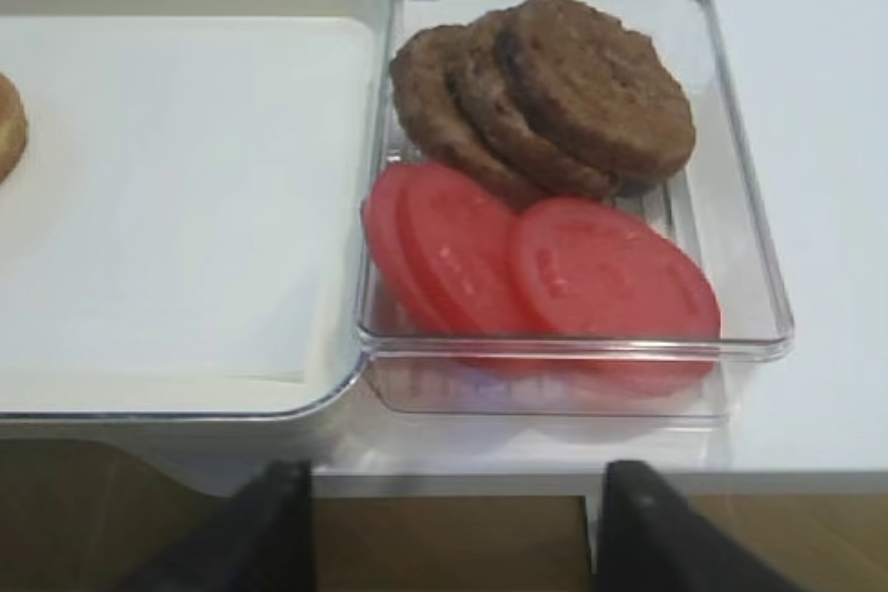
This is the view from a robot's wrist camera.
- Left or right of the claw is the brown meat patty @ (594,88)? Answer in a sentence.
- Aligning the TCP with the brown meat patty @ (594,88) requires a shift to the right.
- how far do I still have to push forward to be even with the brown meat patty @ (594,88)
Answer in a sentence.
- The forward distance from the fingertips along the tool axis to the brown meat patty @ (594,88) is 242 mm.
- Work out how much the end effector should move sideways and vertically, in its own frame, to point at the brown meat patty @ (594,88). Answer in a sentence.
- In the gripper frame, pointing the fingers straight at the brown meat patty @ (594,88) calls for a shift of 52 mm to the right and 34 mm up.
